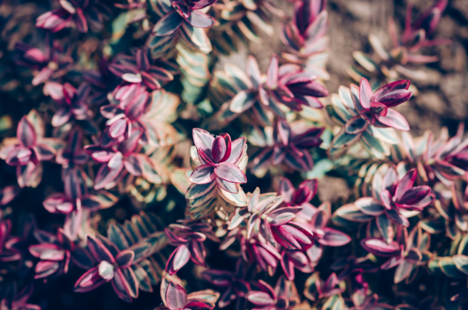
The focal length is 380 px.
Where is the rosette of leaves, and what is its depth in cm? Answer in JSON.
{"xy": [264, 92], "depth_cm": 22.0}
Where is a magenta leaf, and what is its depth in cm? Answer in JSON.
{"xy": [89, 281], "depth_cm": 20.3}
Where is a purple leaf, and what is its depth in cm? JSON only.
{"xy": [380, 247], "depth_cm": 21.2}
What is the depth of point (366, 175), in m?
0.239
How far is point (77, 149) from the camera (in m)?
0.231
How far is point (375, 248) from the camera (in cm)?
21.2
